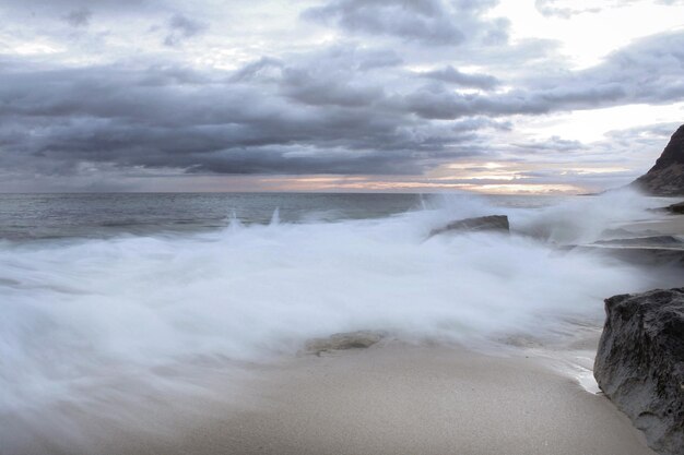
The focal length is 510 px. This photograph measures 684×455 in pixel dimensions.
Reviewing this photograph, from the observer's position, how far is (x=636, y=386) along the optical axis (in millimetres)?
2762

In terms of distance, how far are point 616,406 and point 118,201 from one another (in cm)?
6051

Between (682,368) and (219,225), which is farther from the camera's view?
(219,225)

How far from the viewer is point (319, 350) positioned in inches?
161

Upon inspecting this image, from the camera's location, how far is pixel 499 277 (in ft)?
23.0

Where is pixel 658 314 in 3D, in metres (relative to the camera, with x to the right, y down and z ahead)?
(1.68, 0.46, 2.71)

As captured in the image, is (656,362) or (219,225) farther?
(219,225)

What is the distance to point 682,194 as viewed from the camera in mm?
71688

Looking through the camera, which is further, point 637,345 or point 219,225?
point 219,225

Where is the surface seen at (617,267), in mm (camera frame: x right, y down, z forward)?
(4036, 591, 7465)

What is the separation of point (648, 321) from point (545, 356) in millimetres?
1311

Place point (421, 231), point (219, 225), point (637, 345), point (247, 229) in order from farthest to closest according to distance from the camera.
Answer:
point (219, 225), point (247, 229), point (421, 231), point (637, 345)

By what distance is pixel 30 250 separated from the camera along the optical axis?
36.9 feet

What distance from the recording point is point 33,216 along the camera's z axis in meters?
25.7

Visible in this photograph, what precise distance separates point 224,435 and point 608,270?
6499 millimetres

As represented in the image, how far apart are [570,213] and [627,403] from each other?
47.8 feet

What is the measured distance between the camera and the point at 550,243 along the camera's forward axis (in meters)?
10.9

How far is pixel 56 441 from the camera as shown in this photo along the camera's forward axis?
2.62 meters

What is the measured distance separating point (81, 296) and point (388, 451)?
4255 millimetres

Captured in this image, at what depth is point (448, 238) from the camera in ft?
33.5

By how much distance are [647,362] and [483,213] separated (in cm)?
1283

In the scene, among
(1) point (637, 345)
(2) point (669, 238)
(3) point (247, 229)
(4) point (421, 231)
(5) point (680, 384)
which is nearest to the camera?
(5) point (680, 384)

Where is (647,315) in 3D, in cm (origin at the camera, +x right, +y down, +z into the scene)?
(166, 48, 277)
